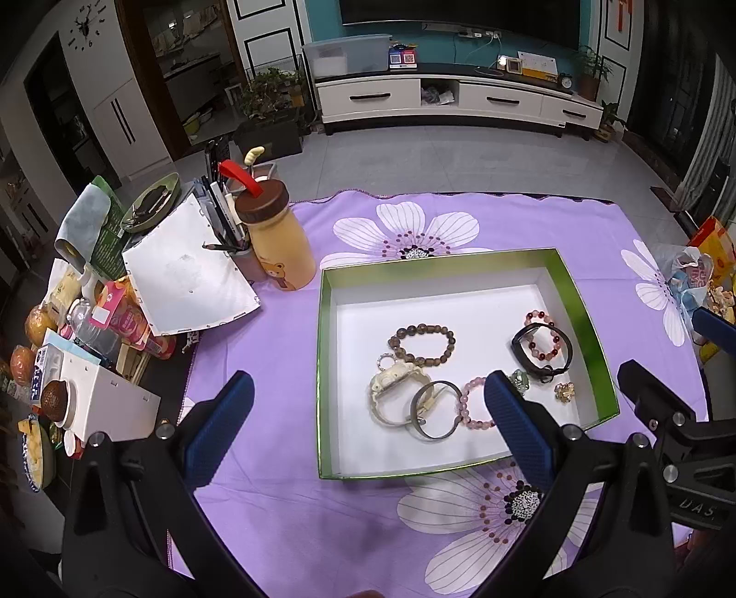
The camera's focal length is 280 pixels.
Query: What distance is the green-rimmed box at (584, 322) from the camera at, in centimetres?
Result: 23.2 cm
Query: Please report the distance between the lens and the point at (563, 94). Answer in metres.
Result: 1.178 m
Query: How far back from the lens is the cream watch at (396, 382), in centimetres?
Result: 25.7 cm
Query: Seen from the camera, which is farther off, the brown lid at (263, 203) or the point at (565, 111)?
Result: The point at (565, 111)
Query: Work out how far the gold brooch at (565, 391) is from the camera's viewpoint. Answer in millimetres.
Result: 241 mm
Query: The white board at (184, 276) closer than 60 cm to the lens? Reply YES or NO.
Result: YES
